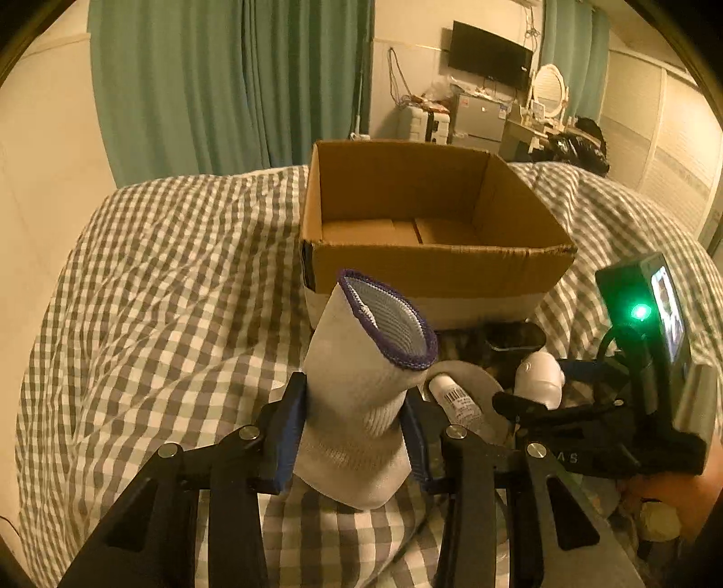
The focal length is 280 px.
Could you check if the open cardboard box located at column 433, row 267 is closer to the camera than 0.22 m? Yes
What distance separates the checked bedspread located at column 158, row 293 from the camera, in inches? ~9.2 in
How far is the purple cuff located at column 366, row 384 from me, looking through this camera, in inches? ~3.6 in
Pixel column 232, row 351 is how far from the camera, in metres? ~0.212 m
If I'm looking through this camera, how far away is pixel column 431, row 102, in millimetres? ~1470 mm
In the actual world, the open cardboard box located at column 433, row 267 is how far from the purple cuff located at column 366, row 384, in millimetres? ~105 mm
